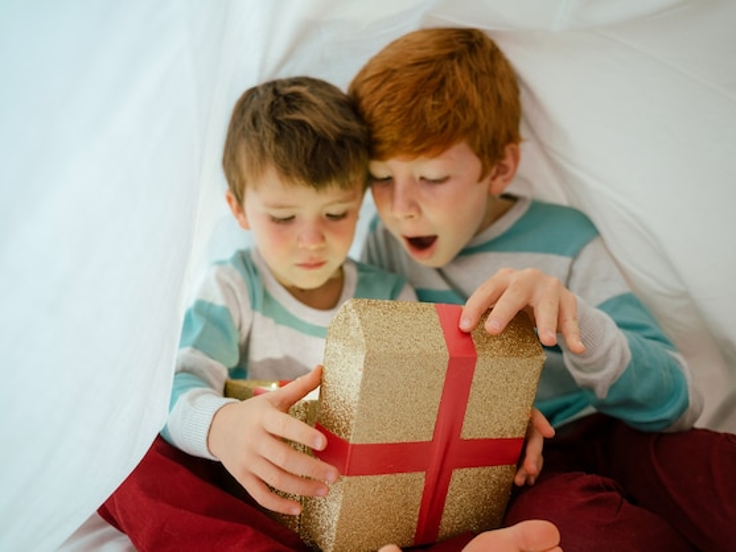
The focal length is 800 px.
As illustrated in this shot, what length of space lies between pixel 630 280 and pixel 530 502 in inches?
15.6

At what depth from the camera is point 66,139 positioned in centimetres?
56

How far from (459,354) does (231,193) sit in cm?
47

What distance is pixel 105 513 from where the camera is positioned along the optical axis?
2.59ft

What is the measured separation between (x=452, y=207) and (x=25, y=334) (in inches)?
21.7

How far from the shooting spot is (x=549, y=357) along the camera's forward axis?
3.28 ft

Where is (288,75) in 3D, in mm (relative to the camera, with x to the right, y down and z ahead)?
(-104, -264, 1049)

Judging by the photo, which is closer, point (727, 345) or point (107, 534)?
point (107, 534)

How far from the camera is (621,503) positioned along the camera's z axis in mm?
746

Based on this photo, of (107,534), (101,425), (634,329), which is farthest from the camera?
(634,329)

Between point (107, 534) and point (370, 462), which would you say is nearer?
point (370, 462)

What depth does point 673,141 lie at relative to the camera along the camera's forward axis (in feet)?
3.15

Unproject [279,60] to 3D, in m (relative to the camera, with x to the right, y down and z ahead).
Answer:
(-0.11, -0.27, 0.99)

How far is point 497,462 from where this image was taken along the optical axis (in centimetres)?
70

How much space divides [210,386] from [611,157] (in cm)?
57

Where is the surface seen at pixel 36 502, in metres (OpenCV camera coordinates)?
(-0.25, 0.17, 0.60)

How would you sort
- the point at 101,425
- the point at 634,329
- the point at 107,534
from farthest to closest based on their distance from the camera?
1. the point at 634,329
2. the point at 107,534
3. the point at 101,425

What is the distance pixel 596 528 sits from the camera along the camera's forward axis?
70 cm

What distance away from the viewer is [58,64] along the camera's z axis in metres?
0.55

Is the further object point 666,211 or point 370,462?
point 666,211

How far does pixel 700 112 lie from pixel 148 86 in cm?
66

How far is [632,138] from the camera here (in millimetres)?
987

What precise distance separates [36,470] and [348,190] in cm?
48
